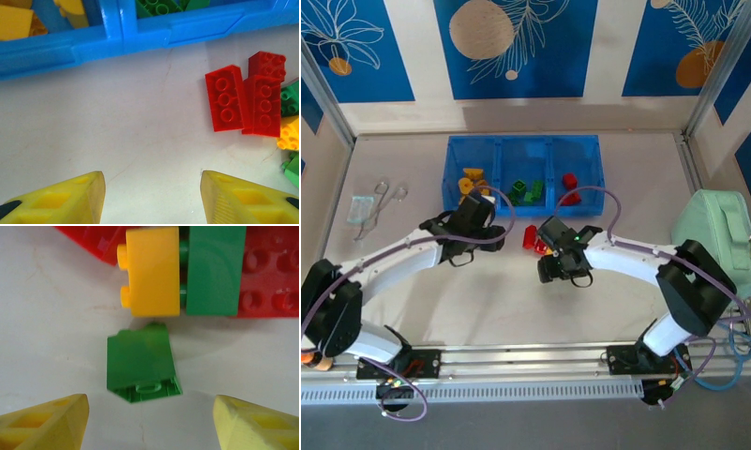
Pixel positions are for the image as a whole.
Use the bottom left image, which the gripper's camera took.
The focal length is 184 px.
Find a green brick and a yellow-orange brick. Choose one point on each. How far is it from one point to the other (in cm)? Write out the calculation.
Green brick: at (140, 366), depth ≈ 8.0 cm
Yellow-orange brick: at (152, 270), depth ≈ 6.7 cm
Difference across the image ≈ 3.7 cm
Depth difference = 8.0 − 6.7 = 1.3 cm
Total distance = √(difference across the image² + depth difference²) = √(3.7² + 1.3²) = 3.9 cm
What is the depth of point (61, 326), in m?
0.11
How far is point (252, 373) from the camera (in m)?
0.11
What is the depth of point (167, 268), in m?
0.07
